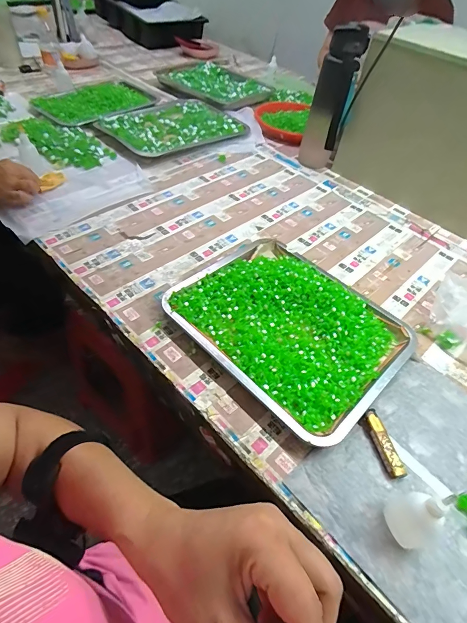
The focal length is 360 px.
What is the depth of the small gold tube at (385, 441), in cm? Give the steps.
Endpoints: (366, 412), (400, 478)
True size ≈ 8.7 cm
Apparent size = sqrt((400 - 366)^2 + (478 - 412)^2) = 74 px
Depth = focal length * true size / apparent size = 360 * 8.7 / 74 = 42.3 cm
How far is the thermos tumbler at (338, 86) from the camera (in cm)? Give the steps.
Endpoints: (355, 22), (309, 168)
True size ≈ 33.6 cm
Apparent size = sqrt((355 - 309)^2 + (168 - 22)^2) = 153 px
Depth = focal length * true size / apparent size = 360 * 33.6 / 153 = 79.1 cm
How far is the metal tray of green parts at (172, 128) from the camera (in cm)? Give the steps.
Endpoints: (95, 123), (248, 133)
True size ≈ 40.4 cm
Apparent size = sqrt((248 - 95)^2 + (133 - 123)^2) = 153 px
Depth = focal length * true size / apparent size = 360 * 40.4 / 153 = 95.1 cm
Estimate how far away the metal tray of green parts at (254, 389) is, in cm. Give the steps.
Endpoints: (172, 285), (347, 435)
True size ≈ 33.6 cm
Apparent size = sqrt((347 - 172)^2 + (435 - 285)^2) = 230 px
Depth = focal length * true size / apparent size = 360 * 33.6 / 230 = 52.6 cm
